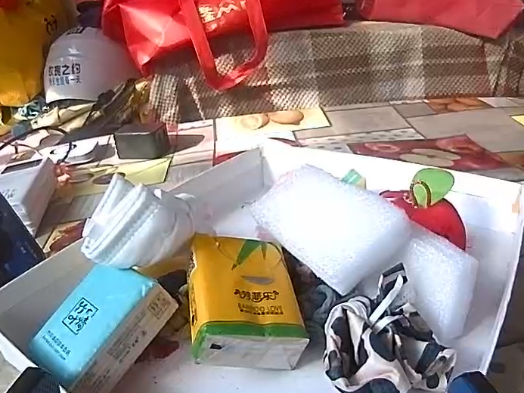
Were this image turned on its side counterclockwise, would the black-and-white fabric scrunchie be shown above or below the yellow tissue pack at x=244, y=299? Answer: above
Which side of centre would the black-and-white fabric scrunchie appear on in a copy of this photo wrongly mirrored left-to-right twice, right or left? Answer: right
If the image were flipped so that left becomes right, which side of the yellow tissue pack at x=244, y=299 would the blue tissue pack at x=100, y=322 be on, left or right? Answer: right
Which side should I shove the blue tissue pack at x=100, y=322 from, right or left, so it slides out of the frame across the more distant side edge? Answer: left
